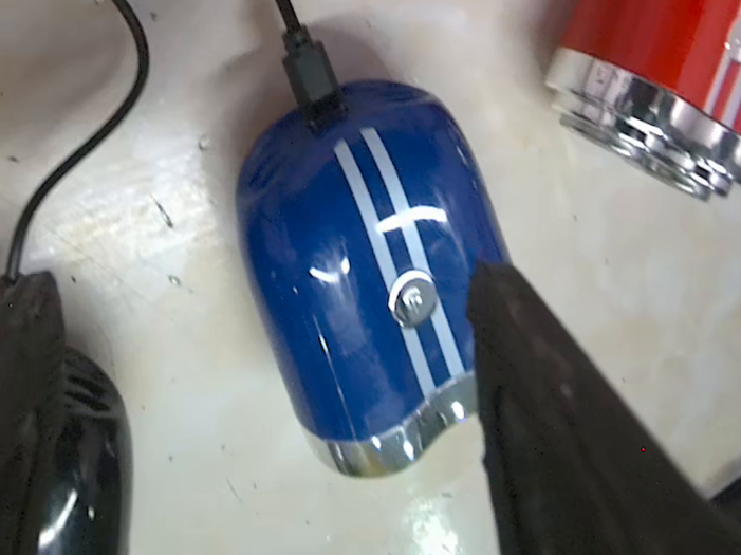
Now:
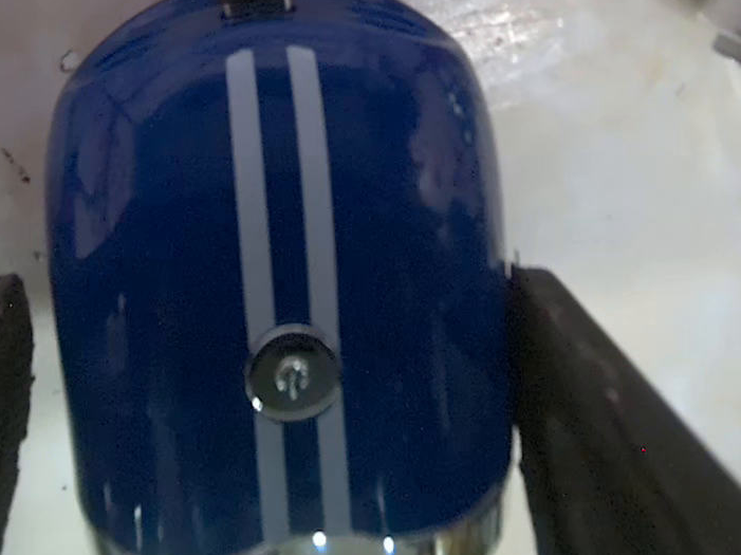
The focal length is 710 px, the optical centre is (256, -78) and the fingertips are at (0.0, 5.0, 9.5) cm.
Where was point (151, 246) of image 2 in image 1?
[321, 241]
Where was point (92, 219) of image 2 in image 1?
[275, 231]
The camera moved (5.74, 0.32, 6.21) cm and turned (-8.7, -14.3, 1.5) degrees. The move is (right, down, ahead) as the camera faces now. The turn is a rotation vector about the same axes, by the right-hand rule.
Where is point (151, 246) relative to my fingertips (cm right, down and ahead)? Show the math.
In image 1: (321, 241)
Lens distortion: small
With the camera's turn undone = (321, 241) rotated by (8.7, 14.3, -1.5) degrees = (506, 128)
Disparity in x = 506 - 151 = 355 px
Pixels from centre = 506 - 256 = 250 px
Depth = (focal length * move right - pixels from centre * move ahead) / disparity = (710 * 5.74 - 250 * 6.21) / 355 = (4075.4 - 1552.5) / 355 = 2522.9 / 355 = 7.1 cm
Right of the camera: about -1.1 cm
Down from the camera: about 3.1 cm
Offset = (right, down, depth) - fingertips = (-1.1, 3.1, 7.1) - (0.0, 5.0, 9.5) = (-1.1, -1.9, -2.4) cm
If I closed now, would that point be between the fingertips? no
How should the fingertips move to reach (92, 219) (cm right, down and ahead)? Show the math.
In image 1: (275, 231)
Lens distortion: small
With the camera's turn undone = (275, 231) rotated by (8.7, 14.3, -1.5) degrees = (458, 116)
Disparity in x = 458 - 92 = 366 px
Pixels from centre = 458 - 256 = 202 px
Depth = (focal length * move right - pixels from centre * move ahead) / disparity = (710 * 5.74 - 202 * 6.21) / 366 = (4075.4 - 1254.42) / 366 = 2820.98 / 366 = 7.7 cm
Right of the camera: about -1.8 cm
Down from the camera: about 3.0 cm
Offset = (right, down, depth) - fingertips = (-1.8, 3.0, 7.7) - (0.0, 5.0, 9.5) = (-1.8, -2.0, -1.8) cm
If I closed now, would that point be between the fingertips? no
